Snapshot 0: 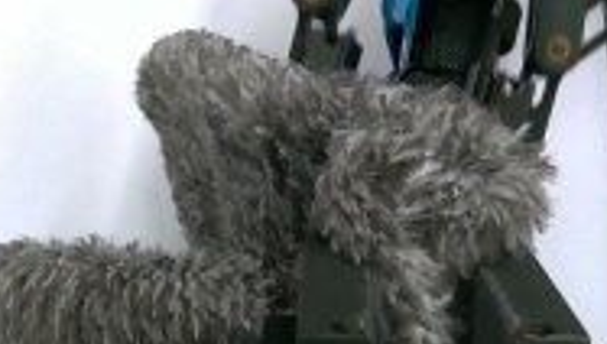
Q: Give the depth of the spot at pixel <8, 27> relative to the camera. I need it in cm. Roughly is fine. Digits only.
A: 30
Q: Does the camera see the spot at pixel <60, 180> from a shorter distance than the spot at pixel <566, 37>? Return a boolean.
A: False
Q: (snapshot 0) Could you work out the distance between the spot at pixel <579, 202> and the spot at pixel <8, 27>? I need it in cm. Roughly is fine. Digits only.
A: 24
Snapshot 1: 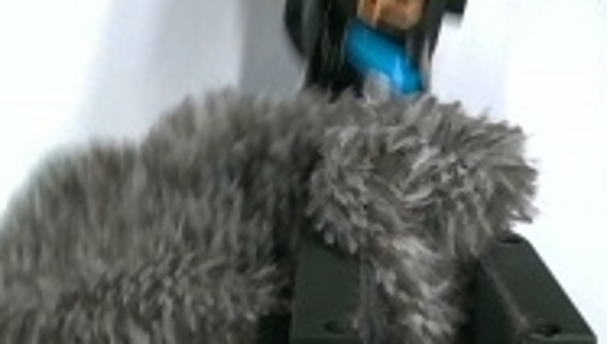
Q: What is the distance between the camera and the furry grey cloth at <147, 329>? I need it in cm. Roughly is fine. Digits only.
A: 10
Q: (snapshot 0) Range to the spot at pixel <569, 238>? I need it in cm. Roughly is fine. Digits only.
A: 26
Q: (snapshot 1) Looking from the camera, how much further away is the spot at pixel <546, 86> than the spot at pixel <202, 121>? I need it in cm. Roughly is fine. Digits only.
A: 9
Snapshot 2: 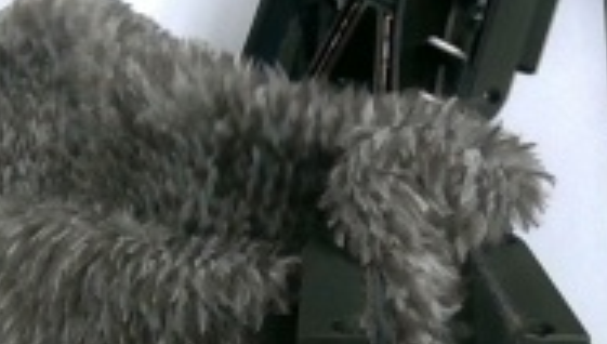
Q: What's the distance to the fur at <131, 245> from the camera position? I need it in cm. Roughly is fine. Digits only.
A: 11
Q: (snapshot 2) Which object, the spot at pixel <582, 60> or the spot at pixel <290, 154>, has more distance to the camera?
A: spot at pixel <582, 60>
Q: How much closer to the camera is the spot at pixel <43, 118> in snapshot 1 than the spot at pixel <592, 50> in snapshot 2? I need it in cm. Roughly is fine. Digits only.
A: 8
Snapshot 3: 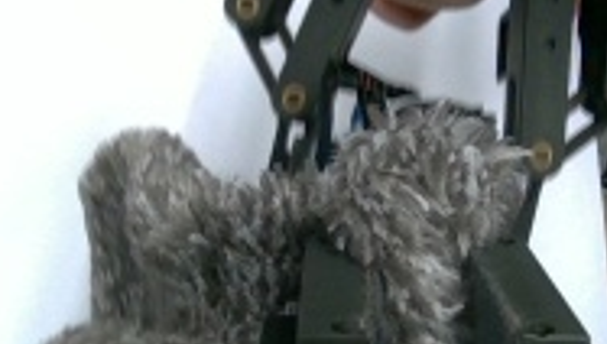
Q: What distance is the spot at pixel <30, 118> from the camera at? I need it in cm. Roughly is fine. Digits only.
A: 30
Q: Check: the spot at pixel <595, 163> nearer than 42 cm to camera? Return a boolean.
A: True
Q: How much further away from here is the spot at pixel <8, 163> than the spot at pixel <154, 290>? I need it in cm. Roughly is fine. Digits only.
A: 17
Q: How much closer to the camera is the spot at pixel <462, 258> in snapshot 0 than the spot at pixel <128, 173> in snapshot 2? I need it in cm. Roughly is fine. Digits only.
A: 3
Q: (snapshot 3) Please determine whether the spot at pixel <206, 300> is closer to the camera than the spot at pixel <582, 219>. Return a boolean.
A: True
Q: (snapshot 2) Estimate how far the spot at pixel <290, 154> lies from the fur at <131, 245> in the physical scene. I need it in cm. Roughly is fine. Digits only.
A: 3
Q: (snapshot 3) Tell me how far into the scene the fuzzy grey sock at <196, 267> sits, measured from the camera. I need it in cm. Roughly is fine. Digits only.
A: 12
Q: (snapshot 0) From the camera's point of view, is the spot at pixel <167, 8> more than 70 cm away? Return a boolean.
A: False
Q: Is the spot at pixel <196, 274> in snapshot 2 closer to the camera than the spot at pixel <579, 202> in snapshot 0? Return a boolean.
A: True
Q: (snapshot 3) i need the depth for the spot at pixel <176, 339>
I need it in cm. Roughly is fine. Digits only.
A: 11
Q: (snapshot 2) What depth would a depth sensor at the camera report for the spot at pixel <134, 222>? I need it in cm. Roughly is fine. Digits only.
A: 12
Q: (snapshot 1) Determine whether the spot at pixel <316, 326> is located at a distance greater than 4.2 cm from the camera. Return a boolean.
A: True
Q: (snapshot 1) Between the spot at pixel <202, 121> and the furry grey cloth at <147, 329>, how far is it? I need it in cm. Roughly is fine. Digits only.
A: 4
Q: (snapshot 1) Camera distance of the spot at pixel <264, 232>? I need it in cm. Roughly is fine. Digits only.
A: 11
